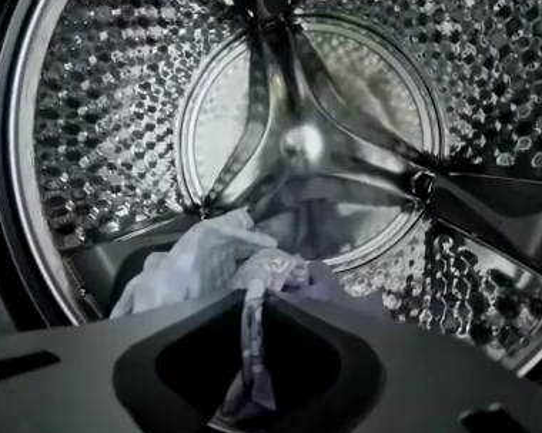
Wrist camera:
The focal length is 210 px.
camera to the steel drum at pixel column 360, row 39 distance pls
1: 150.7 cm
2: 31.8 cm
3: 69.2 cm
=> 2
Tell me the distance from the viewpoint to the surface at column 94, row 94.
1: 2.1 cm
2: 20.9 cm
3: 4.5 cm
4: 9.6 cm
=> 2
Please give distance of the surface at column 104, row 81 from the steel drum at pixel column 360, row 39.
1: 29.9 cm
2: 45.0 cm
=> 2
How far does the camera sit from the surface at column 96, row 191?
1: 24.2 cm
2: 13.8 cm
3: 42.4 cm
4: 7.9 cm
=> 1
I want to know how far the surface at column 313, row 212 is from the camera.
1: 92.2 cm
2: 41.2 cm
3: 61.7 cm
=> 2
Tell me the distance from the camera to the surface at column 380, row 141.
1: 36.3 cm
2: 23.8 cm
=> 1
